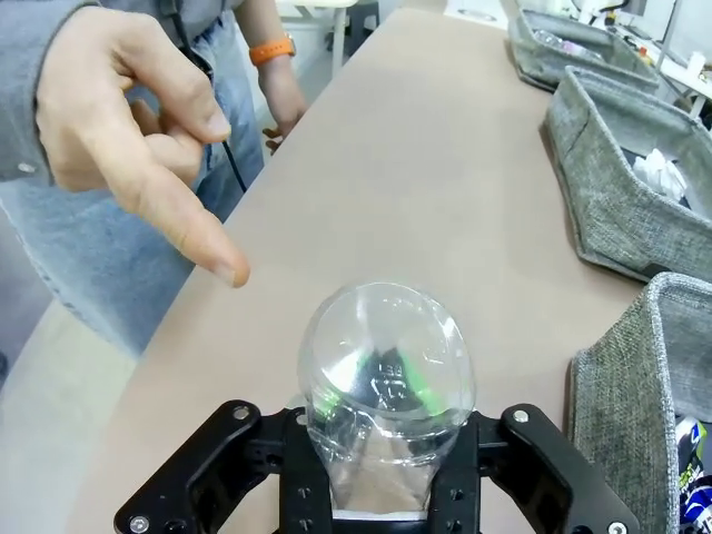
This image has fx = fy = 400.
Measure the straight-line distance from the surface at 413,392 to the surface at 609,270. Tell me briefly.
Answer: roughly 26.3 cm
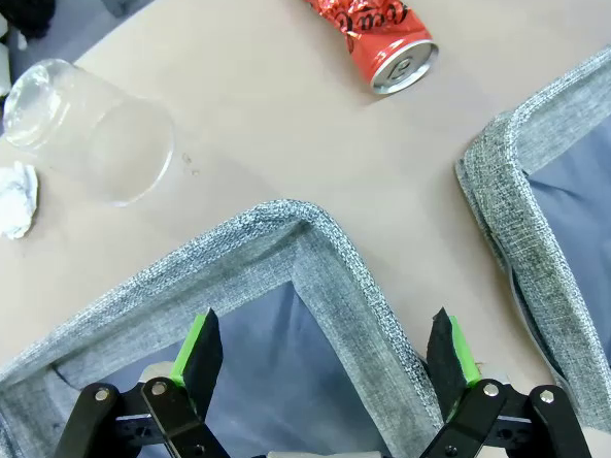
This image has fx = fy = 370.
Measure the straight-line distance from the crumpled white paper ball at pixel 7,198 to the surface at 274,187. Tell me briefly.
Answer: roughly 24.9 cm
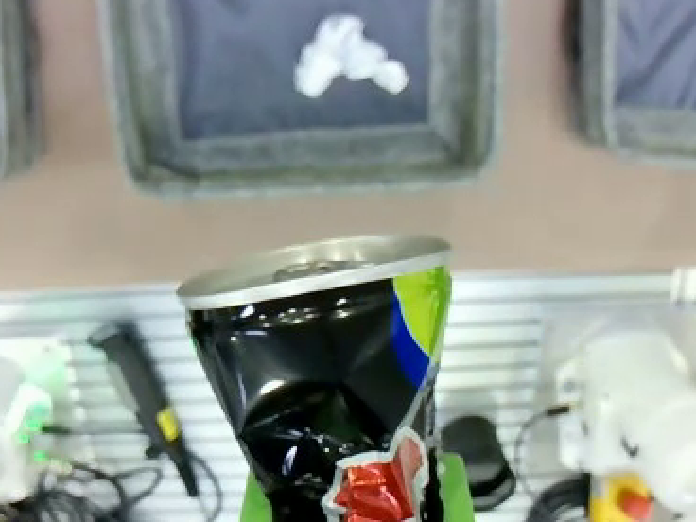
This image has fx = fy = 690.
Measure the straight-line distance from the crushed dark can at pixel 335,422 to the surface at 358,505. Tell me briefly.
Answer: roughly 1.5 cm
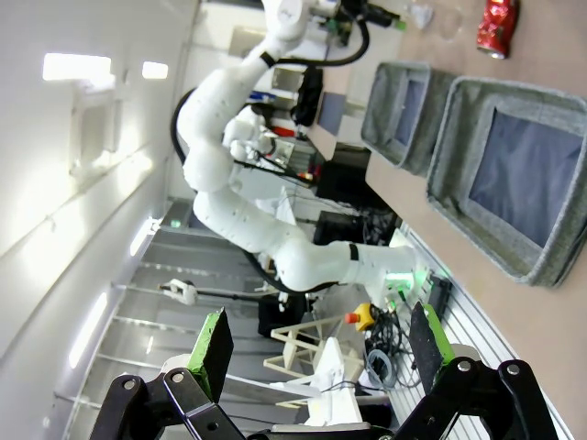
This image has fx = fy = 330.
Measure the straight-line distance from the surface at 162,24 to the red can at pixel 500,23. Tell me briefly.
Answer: roughly 444.9 cm
